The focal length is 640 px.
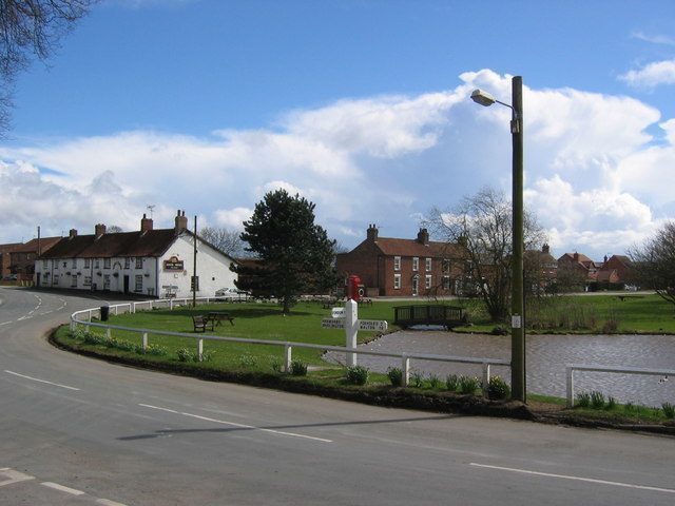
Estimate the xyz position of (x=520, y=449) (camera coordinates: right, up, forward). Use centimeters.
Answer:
(263, -283, 924)

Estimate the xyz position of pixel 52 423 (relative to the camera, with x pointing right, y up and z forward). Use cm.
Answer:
(-467, -279, 1052)

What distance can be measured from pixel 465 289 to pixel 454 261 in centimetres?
237

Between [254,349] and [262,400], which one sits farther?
[254,349]

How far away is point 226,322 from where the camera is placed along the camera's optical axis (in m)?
41.2

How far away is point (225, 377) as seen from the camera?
683 inches

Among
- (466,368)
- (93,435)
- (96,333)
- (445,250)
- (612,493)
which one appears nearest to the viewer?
(612,493)

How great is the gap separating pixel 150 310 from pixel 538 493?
46.5 metres

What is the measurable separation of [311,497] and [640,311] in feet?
191

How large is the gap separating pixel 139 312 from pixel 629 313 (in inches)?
1605

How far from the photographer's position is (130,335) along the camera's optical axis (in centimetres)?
2927

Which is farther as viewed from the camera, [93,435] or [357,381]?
[357,381]

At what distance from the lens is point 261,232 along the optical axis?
5144 centimetres

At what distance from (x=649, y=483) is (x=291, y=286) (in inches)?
1745

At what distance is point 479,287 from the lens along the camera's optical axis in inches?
1887

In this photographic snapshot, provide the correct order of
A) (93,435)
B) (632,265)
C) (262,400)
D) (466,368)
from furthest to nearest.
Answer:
(632,265) > (466,368) > (262,400) > (93,435)

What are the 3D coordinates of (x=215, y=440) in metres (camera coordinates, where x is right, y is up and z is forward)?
(-1.79, -2.75, 9.45)

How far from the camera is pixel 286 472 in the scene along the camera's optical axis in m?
7.57

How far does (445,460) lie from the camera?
8.44m

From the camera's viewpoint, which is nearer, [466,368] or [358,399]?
[358,399]

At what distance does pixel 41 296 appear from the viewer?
67188 millimetres

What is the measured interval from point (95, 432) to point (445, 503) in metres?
5.88

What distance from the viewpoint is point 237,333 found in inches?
1281
